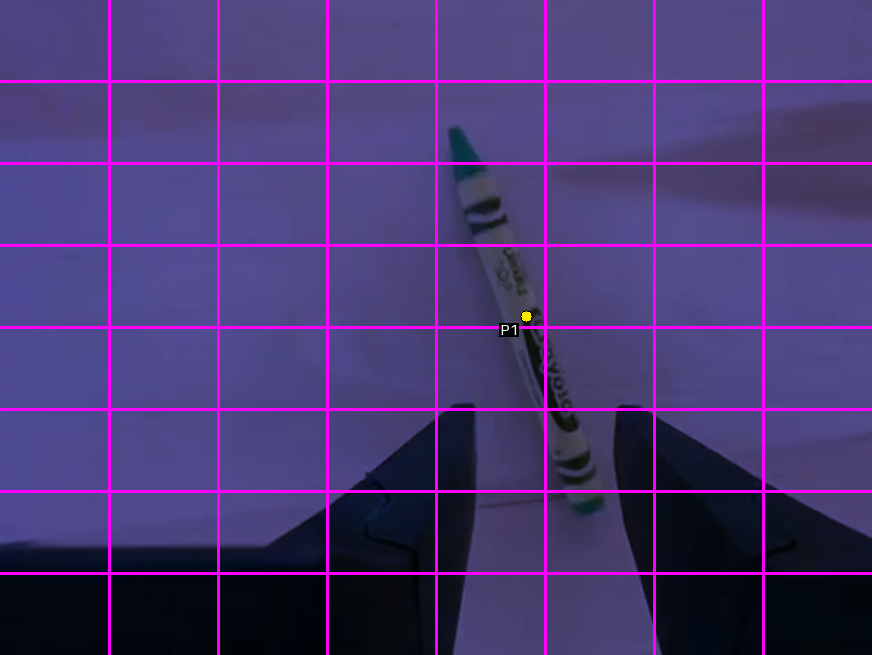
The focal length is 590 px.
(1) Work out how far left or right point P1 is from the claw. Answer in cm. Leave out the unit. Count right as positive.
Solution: -0.4
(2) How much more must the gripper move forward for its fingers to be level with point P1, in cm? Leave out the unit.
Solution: 3.0
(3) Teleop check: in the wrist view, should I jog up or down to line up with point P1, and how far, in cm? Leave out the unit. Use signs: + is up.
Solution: 1.3
